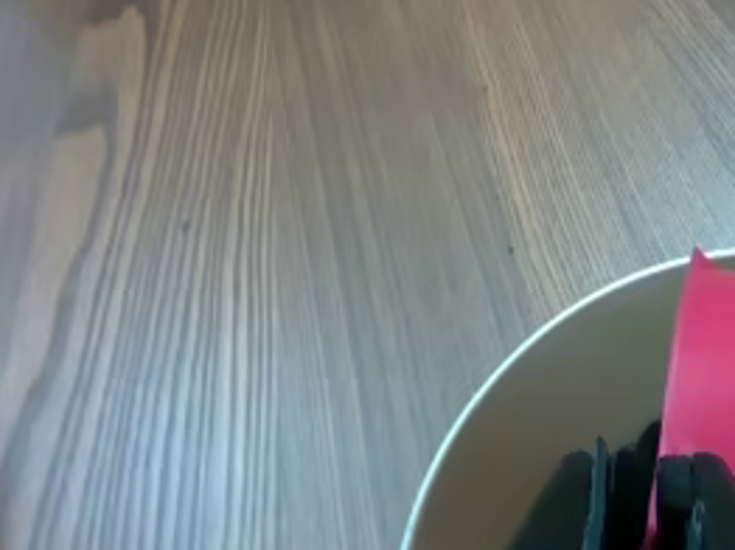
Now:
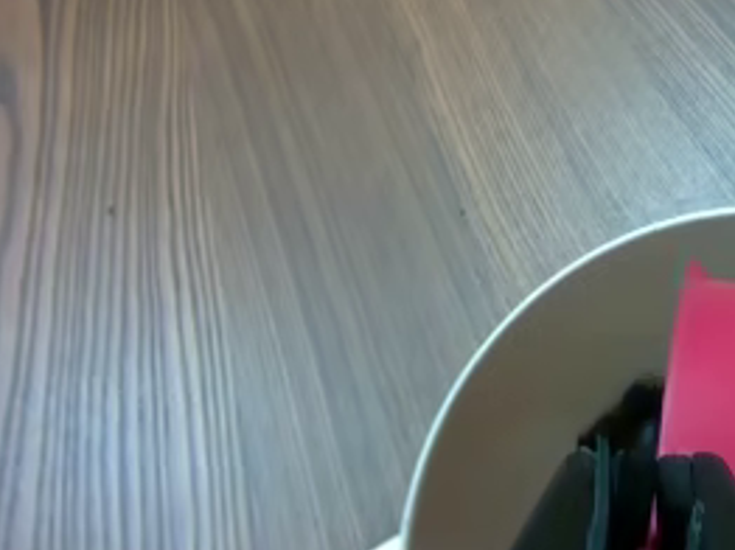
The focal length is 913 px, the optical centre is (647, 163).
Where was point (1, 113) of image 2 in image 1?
[99, 132]
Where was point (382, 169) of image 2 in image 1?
[439, 204]
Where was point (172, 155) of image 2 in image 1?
[247, 179]
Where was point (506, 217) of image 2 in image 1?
[552, 257]
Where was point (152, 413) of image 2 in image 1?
[199, 421]
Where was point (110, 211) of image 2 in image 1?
[185, 227]
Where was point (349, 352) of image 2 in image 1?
[388, 376]
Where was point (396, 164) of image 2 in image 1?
[453, 199]
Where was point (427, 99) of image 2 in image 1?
[489, 140]
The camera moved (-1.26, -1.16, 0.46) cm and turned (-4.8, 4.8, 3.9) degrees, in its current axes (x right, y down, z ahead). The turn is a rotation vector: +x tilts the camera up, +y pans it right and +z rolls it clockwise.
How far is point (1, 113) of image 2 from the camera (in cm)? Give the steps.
In image 1: (99, 132)
Lens distortion: too large to triangulate
Estimated depth ≈ 52.5 cm
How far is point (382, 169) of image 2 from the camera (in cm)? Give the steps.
In image 1: (439, 204)
Lens distortion: small
Without the rotation = (439, 204) rotated by (4.8, -4.8, -3.9) degrees = (358, 145)
Parallax in x = 358 - 382 = -24 px
Pixels from centre = 358 - 647 = -289 px
Depth = (focal length × move right - pixels from centre × move ahead) / parallax = (913 × (-1.26) - (-289) × 0.46) / (-24) = (-1150.38 - (-132.94)) / (-24) = -1017.44 / (-24) = 42.4 cm
